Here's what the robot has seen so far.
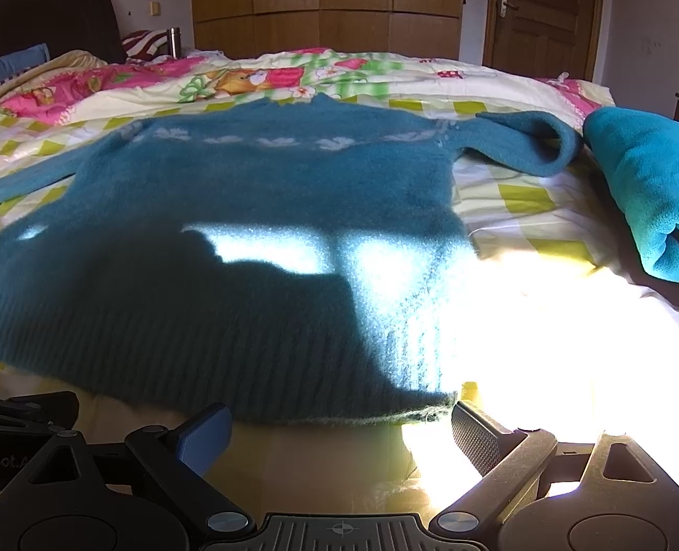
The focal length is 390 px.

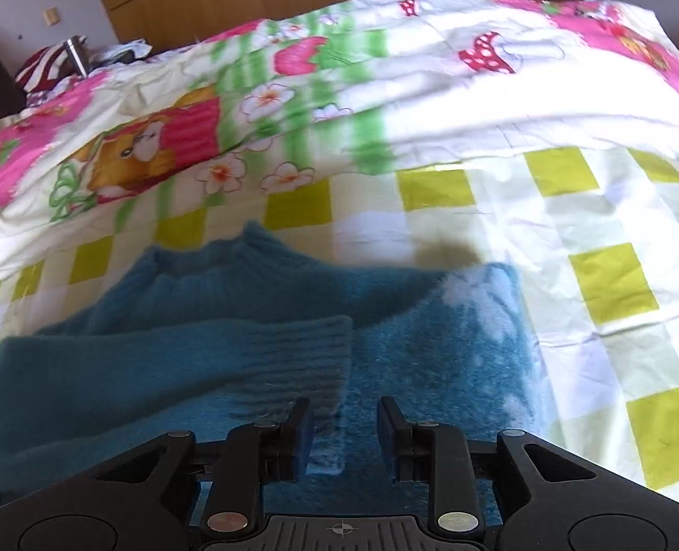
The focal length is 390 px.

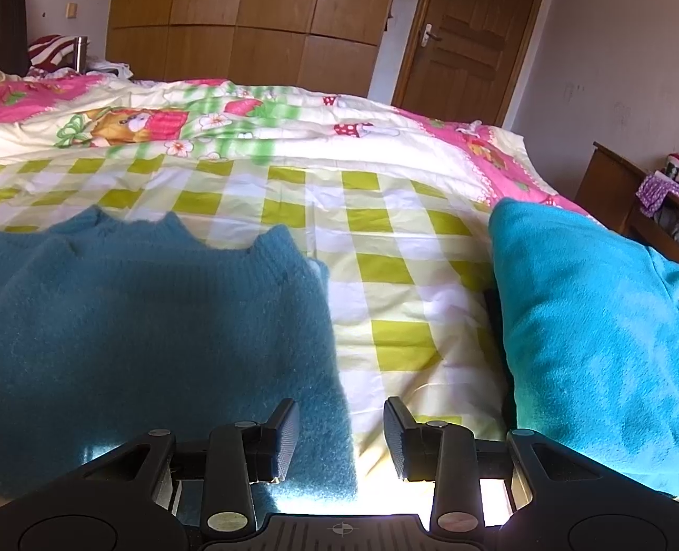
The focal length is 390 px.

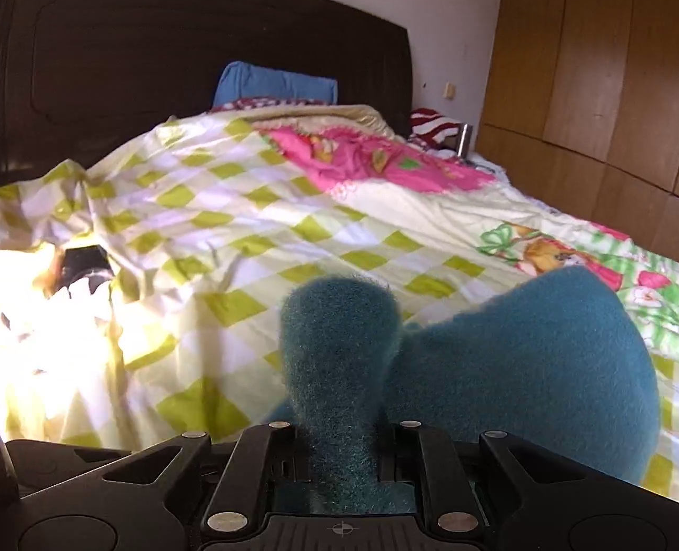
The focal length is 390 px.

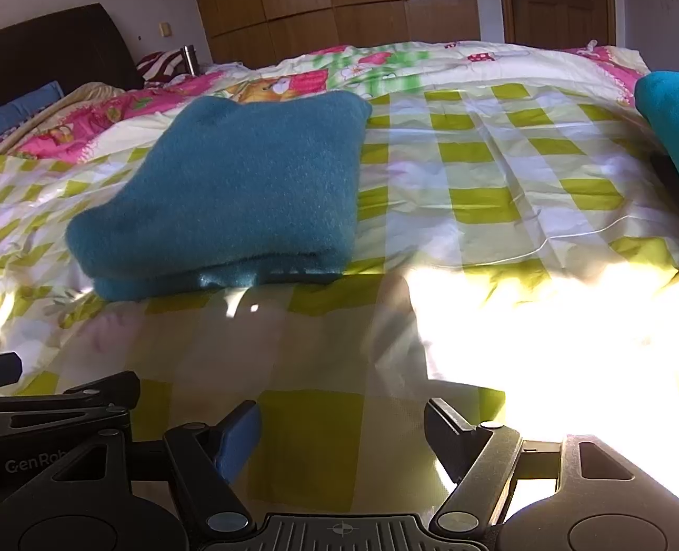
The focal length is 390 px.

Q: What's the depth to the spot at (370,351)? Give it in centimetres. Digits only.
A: 19.5
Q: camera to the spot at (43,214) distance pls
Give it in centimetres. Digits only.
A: 53.4
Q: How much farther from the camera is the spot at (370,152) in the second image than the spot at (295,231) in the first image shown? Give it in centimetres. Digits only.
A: 5.8
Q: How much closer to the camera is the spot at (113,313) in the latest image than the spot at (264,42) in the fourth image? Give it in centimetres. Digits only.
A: 68.8
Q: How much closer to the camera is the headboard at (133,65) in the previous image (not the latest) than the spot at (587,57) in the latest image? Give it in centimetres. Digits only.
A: 11.2
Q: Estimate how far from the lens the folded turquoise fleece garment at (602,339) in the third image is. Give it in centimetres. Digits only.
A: 22.4
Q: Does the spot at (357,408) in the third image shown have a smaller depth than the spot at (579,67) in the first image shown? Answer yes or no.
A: yes
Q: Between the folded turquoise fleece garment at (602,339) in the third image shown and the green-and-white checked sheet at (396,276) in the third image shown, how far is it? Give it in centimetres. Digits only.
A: 22.3
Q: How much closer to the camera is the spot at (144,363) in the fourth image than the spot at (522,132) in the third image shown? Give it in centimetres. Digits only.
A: 236.4
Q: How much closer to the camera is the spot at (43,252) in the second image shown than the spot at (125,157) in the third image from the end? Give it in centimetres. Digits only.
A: 17.0
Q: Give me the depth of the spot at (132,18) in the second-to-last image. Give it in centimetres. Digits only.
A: 67.8
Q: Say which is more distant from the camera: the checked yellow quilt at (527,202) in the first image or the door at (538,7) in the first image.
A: door
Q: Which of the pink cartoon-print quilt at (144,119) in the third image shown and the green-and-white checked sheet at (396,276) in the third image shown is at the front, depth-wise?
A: green-and-white checked sheet
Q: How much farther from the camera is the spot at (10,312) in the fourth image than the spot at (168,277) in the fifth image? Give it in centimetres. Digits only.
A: 4.9
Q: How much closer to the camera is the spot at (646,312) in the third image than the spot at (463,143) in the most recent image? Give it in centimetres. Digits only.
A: 16.4
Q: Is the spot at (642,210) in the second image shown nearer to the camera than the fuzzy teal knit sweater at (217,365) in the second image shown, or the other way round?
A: fuzzy teal knit sweater at (217,365) in the second image shown
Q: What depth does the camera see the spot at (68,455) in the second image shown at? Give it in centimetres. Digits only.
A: 14.3
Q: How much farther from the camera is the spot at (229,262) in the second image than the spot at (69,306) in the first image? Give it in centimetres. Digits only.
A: 5.4
